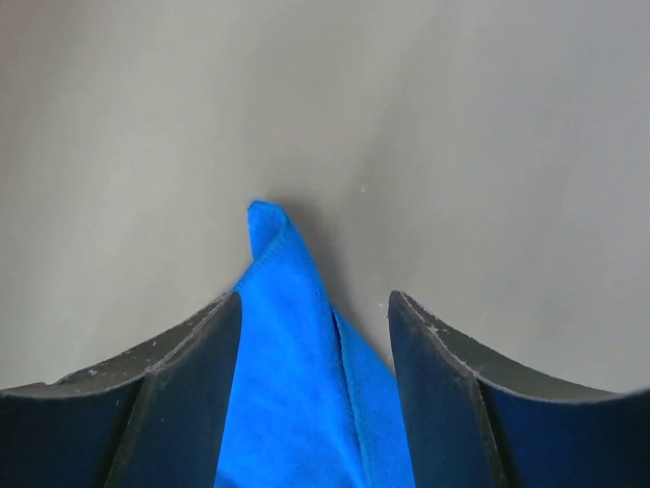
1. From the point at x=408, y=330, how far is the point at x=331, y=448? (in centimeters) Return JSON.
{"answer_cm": 15.2}
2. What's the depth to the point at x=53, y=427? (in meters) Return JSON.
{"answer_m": 0.046}
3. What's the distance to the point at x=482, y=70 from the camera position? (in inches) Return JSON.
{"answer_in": 8.6}
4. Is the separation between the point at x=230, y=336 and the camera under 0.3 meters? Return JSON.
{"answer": true}
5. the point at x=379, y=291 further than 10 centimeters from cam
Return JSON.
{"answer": true}
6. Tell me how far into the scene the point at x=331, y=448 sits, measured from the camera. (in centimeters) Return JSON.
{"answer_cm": 23.7}
